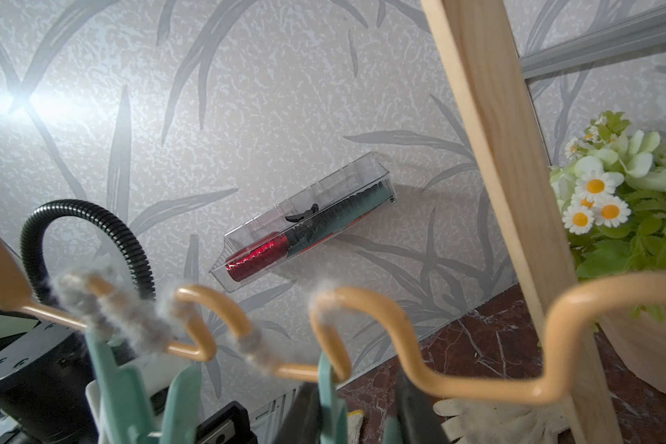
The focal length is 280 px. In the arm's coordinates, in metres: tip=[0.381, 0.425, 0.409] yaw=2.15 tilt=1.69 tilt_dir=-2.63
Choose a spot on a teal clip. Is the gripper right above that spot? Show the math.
Teal clip: pixel (329, 395)
Going straight down, the gripper lands at: (359, 375)
Gap right in the picture ≈ -0.005 m
Gap up in the picture ≈ -0.013 m
Picture right, in the arm's axes = (cos(yaw), sin(yaw)) = (cos(2.15), sin(2.15)) = (-0.547, 0.837)
Picture up, in the arm's axes = (-sin(yaw), cos(yaw)) = (-0.837, -0.547)
Move = gap right * picture right + gap up * picture up = -0.005 * (-0.547, 0.837) + (-0.013) * (-0.837, -0.547) = (0.014, 0.003) m
Goal = tip + move = (0.381, 0.425) + (0.014, 0.003) = (0.395, 0.428) m
Distance to move = sqrt(0.014^2 + 0.003^2) = 0.014 m
Lined up (within 0.02 m)? 0.014 < 0.02, so yes
